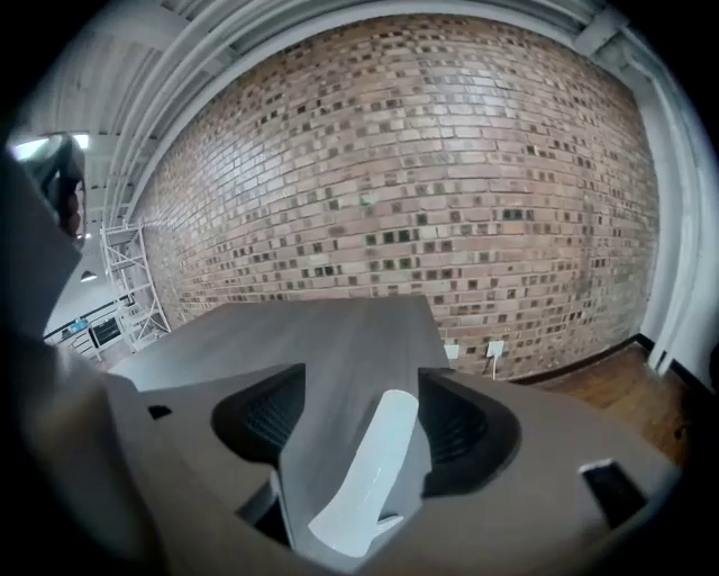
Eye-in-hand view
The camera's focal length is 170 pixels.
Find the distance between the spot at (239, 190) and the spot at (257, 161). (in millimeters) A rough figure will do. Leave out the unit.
207
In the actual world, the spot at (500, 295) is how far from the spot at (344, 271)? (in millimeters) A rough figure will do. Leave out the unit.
764
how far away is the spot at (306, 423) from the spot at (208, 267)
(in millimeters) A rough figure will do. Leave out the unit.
1405
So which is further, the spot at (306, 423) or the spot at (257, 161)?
spot at (257, 161)
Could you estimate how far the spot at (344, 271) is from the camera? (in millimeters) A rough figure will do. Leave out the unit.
802
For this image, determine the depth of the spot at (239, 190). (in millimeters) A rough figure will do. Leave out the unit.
800
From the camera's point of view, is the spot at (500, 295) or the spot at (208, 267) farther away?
spot at (208, 267)
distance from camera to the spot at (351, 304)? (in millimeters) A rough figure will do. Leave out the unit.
678
